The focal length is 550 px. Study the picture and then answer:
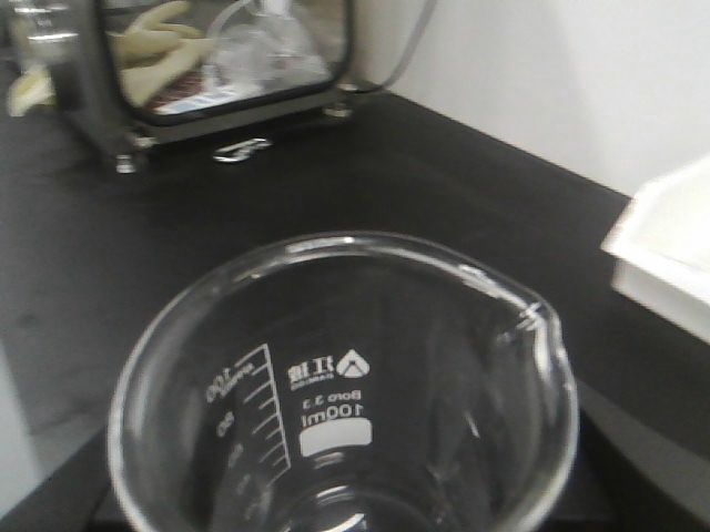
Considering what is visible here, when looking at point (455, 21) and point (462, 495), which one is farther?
point (455, 21)

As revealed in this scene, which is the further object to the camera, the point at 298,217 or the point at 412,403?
the point at 298,217

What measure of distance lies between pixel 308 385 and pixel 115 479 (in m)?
0.047

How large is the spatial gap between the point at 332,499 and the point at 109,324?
461mm

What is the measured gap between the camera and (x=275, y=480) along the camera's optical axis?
0.118 meters

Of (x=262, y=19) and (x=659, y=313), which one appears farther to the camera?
(x=262, y=19)

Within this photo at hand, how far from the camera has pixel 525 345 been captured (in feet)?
0.317

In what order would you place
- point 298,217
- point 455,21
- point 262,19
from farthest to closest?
point 455,21 → point 262,19 → point 298,217

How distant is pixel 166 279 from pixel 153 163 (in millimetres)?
281

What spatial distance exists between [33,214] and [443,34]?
0.679m

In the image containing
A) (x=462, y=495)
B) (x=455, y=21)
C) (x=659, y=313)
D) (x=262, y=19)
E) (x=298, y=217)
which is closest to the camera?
(x=462, y=495)

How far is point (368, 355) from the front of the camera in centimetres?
11.9

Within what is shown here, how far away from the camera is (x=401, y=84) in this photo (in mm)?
1063

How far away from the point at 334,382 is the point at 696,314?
0.499m

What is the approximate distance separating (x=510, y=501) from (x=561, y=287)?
1.794 ft

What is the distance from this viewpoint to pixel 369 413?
0.125 meters

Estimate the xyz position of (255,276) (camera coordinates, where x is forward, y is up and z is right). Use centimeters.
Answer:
(10.5, -0.5, -1.9)

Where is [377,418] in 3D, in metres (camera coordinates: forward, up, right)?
(0.125, -0.039, 0.005)

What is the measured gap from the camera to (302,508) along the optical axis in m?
0.121

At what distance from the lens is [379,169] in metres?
0.816

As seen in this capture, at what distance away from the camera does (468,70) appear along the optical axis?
0.912 m

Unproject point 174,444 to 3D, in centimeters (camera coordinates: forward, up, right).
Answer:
(9.0, -3.2, -2.9)

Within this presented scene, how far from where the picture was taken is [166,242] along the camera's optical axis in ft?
2.098
